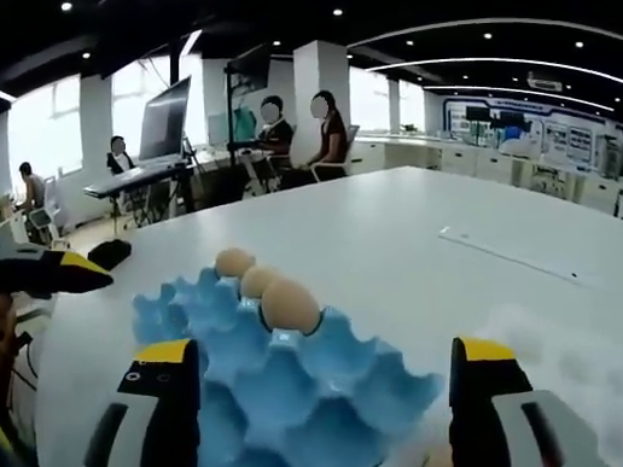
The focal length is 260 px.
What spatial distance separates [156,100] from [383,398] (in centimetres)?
90.4

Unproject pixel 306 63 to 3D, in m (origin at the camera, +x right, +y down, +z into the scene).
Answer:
(-0.136, -3.103, 3.916)

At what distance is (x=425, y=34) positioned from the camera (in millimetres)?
3308

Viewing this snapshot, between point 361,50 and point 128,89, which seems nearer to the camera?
point 128,89

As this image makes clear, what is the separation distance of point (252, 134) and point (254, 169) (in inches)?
20.89

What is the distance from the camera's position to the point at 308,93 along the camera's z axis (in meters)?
4.149

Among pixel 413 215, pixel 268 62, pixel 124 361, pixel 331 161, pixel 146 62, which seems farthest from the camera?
pixel 146 62

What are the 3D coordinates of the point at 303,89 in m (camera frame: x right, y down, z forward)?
(-0.172, -2.658, 4.200)

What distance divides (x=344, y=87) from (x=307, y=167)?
314.9 cm

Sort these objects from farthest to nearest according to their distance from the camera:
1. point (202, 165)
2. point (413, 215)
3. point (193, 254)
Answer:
point (202, 165) > point (413, 215) > point (193, 254)

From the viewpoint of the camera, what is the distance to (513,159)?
1783 mm

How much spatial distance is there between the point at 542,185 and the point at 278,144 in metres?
5.149

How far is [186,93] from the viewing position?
0.531 m

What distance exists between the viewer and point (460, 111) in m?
5.338

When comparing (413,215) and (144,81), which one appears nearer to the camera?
(413,215)

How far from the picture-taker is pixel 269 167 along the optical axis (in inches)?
97.44

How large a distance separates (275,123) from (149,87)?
308.5 cm

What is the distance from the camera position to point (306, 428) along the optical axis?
10.0 cm

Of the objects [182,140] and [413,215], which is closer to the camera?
[413,215]

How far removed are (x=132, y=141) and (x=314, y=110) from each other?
3.514 metres

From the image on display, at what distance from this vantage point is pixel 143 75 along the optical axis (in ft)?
10.479

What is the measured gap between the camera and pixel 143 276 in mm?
303

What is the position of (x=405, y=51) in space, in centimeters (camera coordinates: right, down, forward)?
(205.2, -407.9, 435.5)
